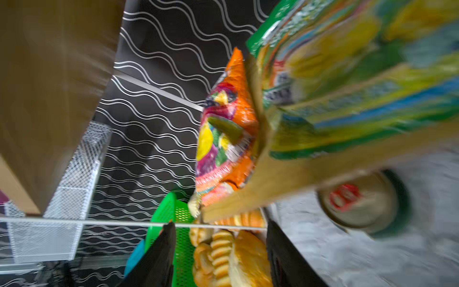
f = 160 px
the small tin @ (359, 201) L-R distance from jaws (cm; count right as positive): 11
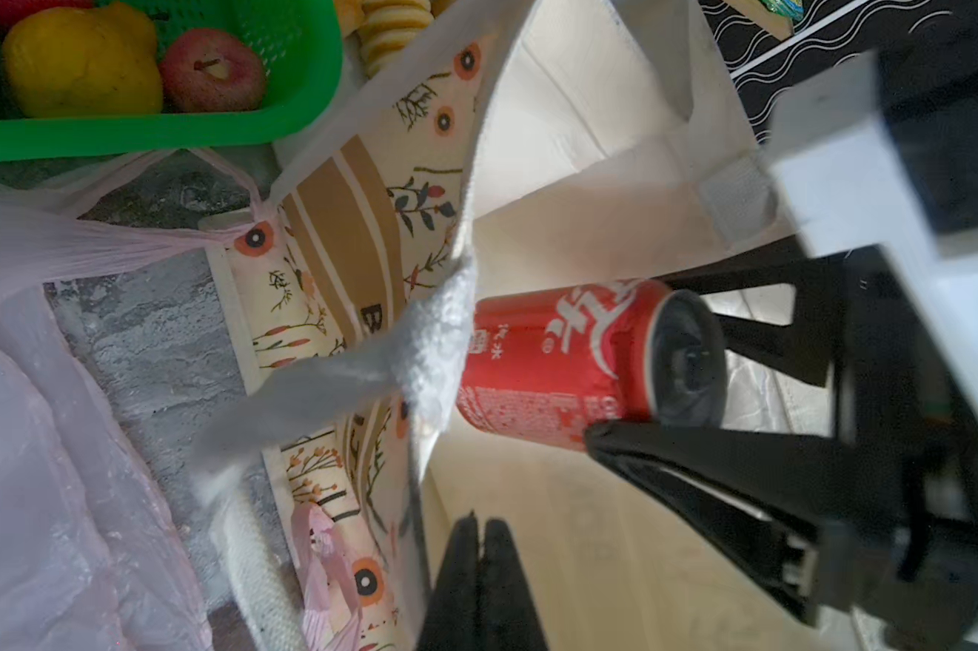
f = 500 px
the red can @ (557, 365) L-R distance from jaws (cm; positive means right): 3
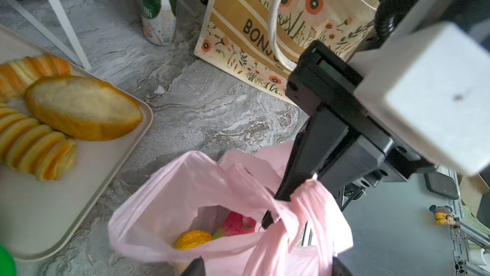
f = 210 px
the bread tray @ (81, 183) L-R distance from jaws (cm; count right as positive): -29
